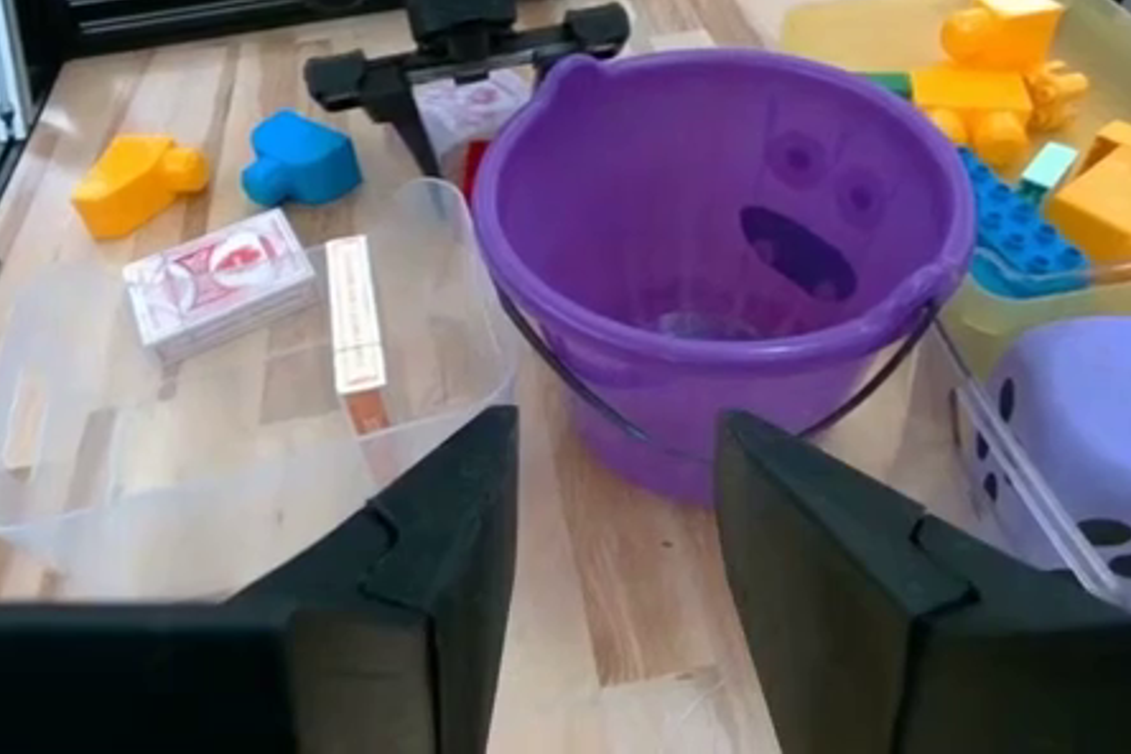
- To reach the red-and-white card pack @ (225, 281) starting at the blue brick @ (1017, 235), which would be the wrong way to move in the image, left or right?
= right
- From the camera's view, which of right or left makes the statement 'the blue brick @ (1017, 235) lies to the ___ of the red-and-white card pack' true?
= right
